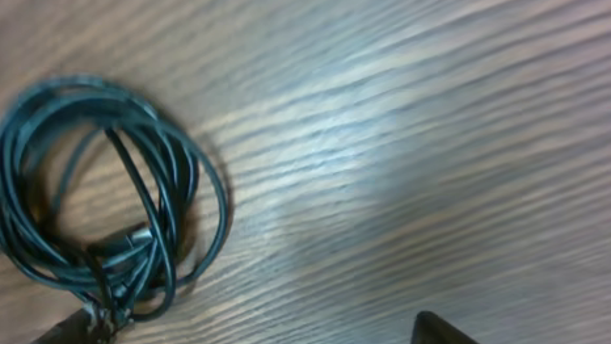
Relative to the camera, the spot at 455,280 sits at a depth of 19.6 centimetres.
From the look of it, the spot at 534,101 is 19.0 centimetres from the camera.
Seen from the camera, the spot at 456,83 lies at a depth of 19.5 centimetres.
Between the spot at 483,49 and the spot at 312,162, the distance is 8.9 centimetres.
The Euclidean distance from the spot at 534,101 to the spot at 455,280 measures 8.4 centimetres.
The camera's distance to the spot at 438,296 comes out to 19.7 centimetres.
